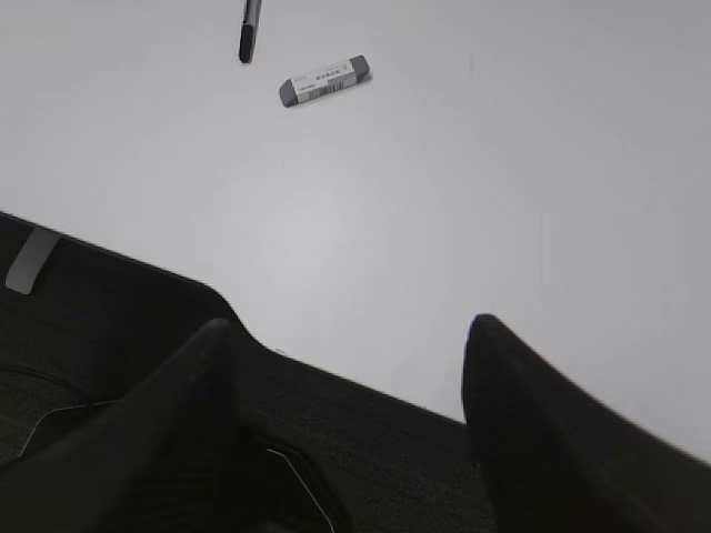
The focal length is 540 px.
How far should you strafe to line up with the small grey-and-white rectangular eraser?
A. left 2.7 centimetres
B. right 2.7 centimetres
A

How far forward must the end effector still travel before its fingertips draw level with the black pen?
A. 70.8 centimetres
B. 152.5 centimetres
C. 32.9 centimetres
C

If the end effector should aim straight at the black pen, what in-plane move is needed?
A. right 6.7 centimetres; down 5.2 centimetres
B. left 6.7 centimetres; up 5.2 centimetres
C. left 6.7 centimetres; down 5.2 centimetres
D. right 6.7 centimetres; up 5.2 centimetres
B

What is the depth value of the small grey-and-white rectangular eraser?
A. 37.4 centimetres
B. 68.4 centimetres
A

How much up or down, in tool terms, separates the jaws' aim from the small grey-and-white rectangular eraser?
Up 1.7 centimetres

